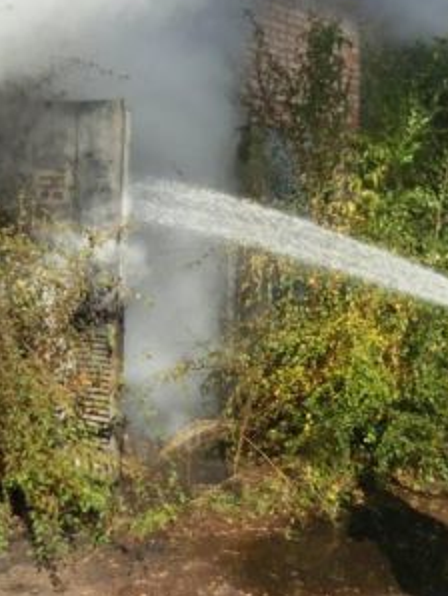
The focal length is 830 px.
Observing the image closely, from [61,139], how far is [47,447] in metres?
1.67

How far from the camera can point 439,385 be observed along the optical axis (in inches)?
189

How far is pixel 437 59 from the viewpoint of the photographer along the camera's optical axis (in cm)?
615

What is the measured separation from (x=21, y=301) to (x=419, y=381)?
7.51 feet

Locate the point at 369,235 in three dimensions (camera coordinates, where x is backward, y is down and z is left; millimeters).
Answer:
(-5057, -392, -902)

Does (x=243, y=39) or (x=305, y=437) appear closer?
(x=305, y=437)

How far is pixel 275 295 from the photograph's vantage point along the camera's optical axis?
5.02 metres

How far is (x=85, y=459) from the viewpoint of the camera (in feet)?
13.2

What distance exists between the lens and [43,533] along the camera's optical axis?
3.93 meters

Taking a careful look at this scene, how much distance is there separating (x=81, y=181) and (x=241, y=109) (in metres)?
2.23

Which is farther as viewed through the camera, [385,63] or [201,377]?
[385,63]

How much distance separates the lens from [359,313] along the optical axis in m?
4.81

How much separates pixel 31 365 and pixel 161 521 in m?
1.00

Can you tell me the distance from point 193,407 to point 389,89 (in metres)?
3.25

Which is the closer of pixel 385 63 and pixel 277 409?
pixel 277 409

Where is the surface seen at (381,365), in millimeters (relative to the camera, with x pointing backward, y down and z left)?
(-4743, 386, -910)

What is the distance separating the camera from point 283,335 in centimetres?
477

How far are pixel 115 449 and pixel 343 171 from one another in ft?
7.45

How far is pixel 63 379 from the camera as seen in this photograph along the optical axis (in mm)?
4078

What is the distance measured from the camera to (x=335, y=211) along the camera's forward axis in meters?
5.07

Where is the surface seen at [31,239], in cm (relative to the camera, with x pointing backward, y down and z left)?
(-432, -31, 98)

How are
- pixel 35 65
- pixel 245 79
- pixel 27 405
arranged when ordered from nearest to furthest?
pixel 27 405
pixel 35 65
pixel 245 79

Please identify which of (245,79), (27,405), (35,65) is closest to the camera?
(27,405)
